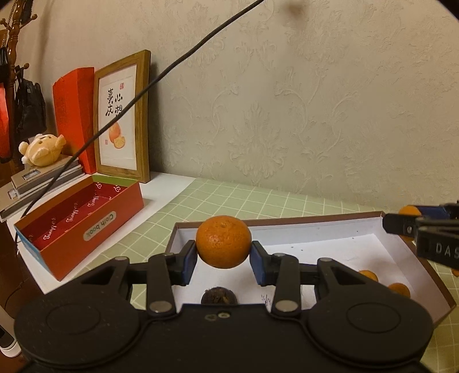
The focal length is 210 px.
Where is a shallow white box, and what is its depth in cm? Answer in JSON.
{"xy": [356, 240], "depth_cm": 29.5}
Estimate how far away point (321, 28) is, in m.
0.29
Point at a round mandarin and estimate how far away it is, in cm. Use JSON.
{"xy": [223, 238], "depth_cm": 14.1}
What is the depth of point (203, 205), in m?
0.41
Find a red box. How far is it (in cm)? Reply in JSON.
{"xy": [61, 218], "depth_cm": 37.1}
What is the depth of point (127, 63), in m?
0.45
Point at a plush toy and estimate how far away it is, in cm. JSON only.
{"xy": [48, 143], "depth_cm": 53.5}
